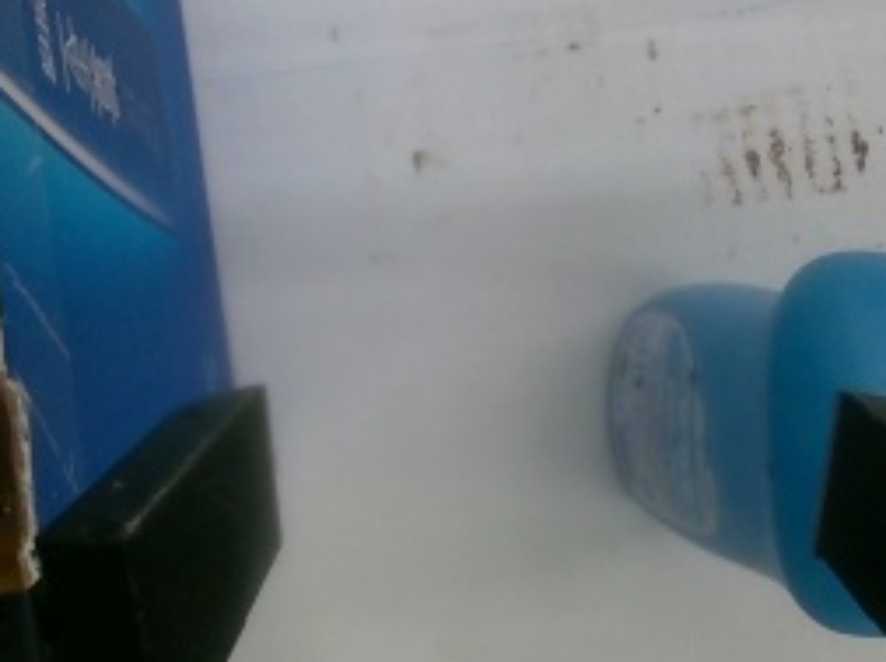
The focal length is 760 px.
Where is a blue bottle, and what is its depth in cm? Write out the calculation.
Position in the image: (737, 359)
Opposite edges: (709, 548), (883, 256)
Span in pixels = √((883 − 709)² + (548 − 256)²) = 340 px
Actual span ≈ 8.7 cm
Distance from the camera = focal length × actual span ÷ span in pixels = 760 × 8.7 ÷ 340 = 19.4 cm
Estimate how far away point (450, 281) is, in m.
0.31
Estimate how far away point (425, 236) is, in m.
0.30
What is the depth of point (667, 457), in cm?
23.4
